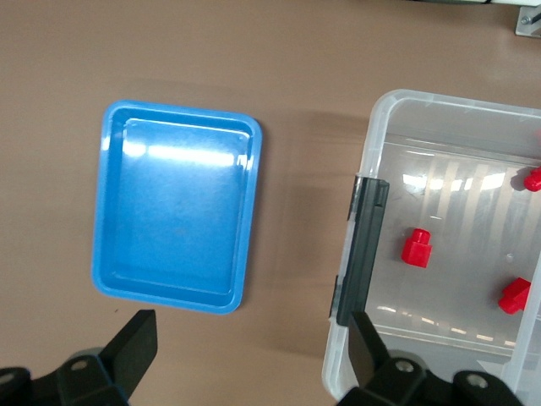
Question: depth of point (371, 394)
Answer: 85 mm or so.

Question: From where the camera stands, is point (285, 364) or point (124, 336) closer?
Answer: Going with point (124, 336).

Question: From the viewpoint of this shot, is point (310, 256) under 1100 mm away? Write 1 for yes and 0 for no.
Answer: 1

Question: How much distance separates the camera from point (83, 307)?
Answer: 600 mm, roughly.

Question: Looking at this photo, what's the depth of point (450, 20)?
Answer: Close to 507 mm.

